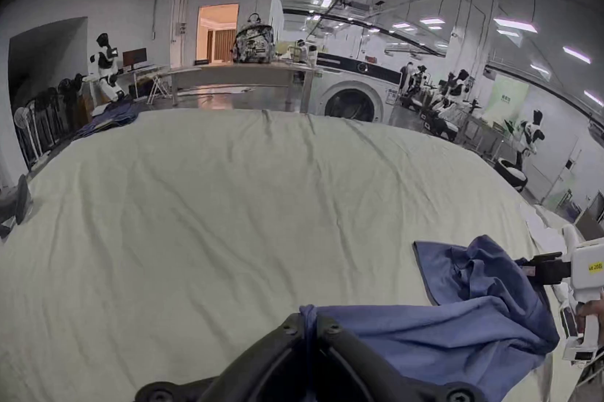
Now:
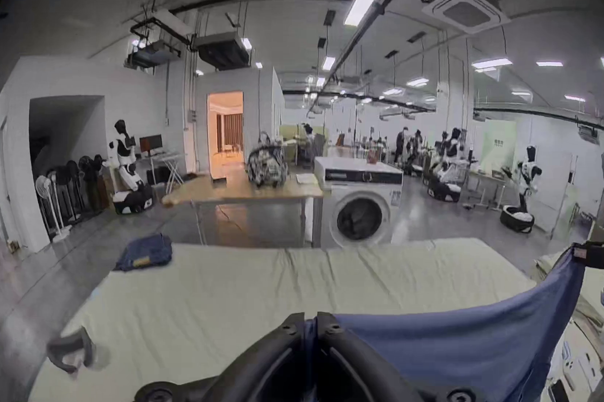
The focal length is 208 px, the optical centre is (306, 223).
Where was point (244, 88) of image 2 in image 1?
[240, 0]
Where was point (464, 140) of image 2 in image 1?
[470, 87]
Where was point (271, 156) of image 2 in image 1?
[260, 34]
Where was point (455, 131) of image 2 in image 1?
[463, 72]
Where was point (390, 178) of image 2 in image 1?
[388, 74]
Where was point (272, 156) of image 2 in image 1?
[261, 34]
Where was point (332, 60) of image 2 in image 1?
out of view
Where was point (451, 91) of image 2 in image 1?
[466, 39]
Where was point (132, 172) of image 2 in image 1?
[113, 83]
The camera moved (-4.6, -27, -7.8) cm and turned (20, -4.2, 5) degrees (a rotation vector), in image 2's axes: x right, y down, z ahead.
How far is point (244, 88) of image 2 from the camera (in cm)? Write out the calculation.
Match in image 1: (240, 0)
Lens distortion: too large to triangulate
Estimated depth ≈ 499.7 cm
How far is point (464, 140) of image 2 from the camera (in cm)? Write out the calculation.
Match in image 1: (470, 87)
Lens distortion: too large to triangulate
Estimated depth ≈ 494.3 cm
